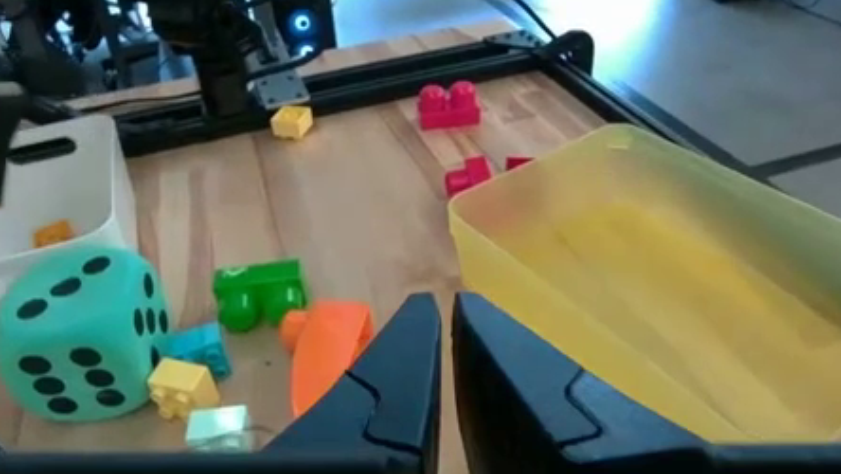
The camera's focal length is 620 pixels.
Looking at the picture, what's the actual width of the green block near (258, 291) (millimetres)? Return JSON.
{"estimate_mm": 36}
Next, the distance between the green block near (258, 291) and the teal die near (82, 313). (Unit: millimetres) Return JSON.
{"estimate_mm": 116}
